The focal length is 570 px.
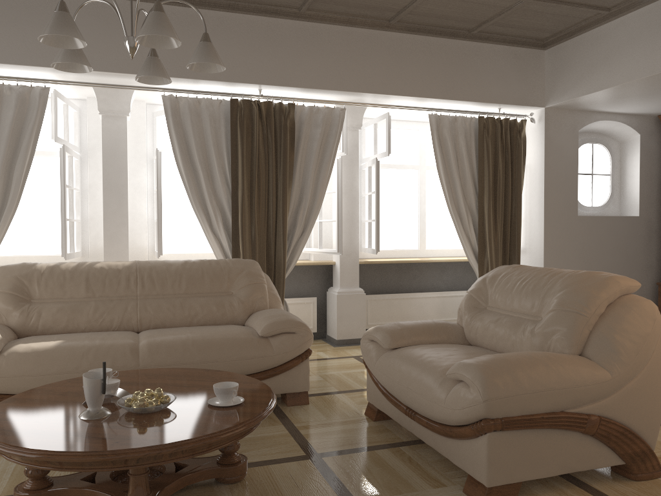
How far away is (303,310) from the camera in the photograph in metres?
5.68

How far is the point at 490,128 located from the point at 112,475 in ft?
14.7

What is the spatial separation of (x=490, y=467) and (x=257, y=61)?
3604mm

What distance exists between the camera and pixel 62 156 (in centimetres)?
452

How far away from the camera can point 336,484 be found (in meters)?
2.50

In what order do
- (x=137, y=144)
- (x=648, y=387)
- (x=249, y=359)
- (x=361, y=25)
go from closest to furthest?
(x=648, y=387), (x=249, y=359), (x=361, y=25), (x=137, y=144)

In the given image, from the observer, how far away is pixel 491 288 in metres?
3.27

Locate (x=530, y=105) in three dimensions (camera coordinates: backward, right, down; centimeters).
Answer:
(-555, 194, -138)

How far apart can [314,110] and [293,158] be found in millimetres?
487

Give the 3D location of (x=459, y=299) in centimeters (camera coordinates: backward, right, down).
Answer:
(-626, 141, 57)

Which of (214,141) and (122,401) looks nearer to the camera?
(122,401)

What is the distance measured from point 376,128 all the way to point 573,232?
7.36 ft

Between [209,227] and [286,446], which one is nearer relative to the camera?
[286,446]

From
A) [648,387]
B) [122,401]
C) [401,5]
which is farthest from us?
[401,5]

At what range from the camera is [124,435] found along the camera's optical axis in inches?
78.6

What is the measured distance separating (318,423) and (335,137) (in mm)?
2669

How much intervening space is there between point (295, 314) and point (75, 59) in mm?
3632

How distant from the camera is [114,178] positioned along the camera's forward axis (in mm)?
4841

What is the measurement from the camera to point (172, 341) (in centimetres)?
339

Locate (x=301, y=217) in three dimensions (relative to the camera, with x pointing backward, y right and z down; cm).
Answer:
(-499, -26, -27)

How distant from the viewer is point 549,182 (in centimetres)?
564

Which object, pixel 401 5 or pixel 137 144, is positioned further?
pixel 137 144

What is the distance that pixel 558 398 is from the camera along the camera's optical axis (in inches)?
92.5
